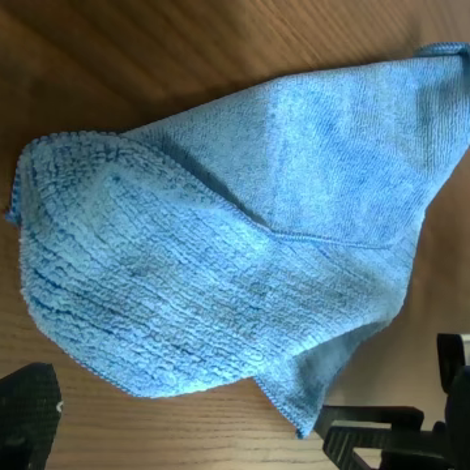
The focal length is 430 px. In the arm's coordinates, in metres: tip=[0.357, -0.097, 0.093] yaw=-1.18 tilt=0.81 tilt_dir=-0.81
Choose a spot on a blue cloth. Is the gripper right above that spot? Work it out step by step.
Blue cloth: pixel (221, 223)
Where the gripper would land: (82, 293)
Gap right in the image ≈ 0.070 m
Gap up in the image ≈ 0.019 m
Image right, in the arm's axes = (cos(yaw), sin(yaw)) = (cos(-1.18), sin(-1.18)) = (0.381, -0.925)
Image up, in the arm's axes = (-sin(yaw), cos(yaw)) = (0.925, 0.381)
Move = gap right × image right + gap up × image up = 0.070 × (0.381, -0.925) + 0.019 × (0.925, 0.381) = (0.044, -0.058) m
Target = tip + move = (0.357, -0.097) + (0.044, -0.058) = (0.401, -0.155) m
Length of the move = √(0.044² + (-0.058)²) = 0.073 m
Lined up (within 0.02 m)? 0.073 ≥ 0.02, so no
